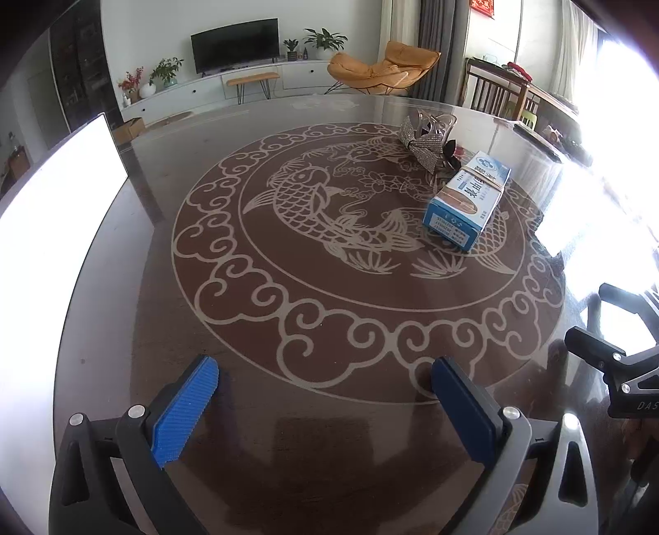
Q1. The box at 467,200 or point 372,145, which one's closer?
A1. It's the box at 467,200.

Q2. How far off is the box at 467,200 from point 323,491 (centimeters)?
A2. I get 19.7 centimeters.

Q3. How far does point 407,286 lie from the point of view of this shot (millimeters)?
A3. Somewhere near 142 millimeters.

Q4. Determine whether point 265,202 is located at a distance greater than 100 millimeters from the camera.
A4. yes

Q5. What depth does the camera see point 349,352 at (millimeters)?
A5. Depth: 120 millimeters.

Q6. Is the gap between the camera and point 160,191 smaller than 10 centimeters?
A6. no

